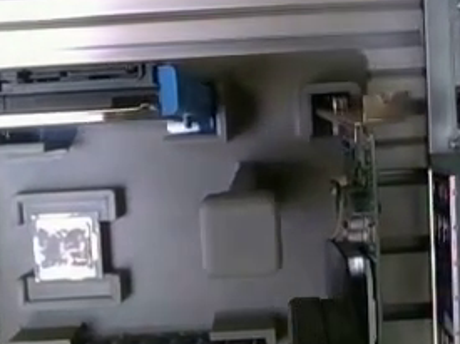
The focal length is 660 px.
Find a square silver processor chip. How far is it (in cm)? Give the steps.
Pixel: (64, 237)
Edge pixels: (64, 214), (68, 279)
Size in pixels = √((68 − 64)² + (279 − 214)²) = 65 px
Real size ≈ 3.6 cm
Distance = focal length × real size ÷ size in pixels = 660 × 3.6 ÷ 65 = 36.6 cm
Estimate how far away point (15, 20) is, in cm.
37.7
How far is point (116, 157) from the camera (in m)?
0.37
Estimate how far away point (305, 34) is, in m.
0.38
